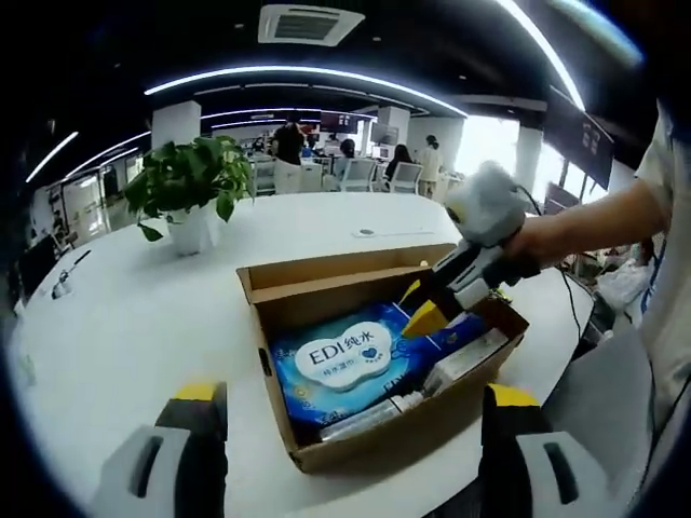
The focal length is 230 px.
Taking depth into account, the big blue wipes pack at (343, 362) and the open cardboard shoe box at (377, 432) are 4 inches apart.
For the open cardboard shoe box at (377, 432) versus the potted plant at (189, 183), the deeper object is the potted plant.
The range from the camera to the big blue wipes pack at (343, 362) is 9 inches.
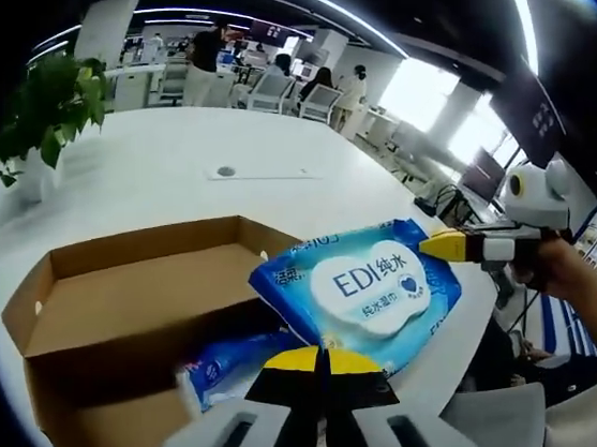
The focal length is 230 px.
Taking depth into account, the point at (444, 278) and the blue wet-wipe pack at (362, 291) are 4 inches apart.
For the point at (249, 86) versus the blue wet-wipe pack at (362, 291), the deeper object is the point at (249, 86).
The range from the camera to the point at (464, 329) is 13 inches.
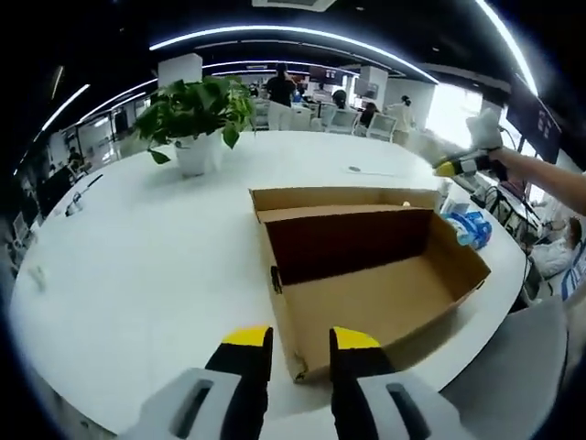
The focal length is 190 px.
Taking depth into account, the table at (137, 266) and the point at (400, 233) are 17 inches apart.
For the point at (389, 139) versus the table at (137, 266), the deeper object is the point at (389, 139).
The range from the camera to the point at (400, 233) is 11 inches.
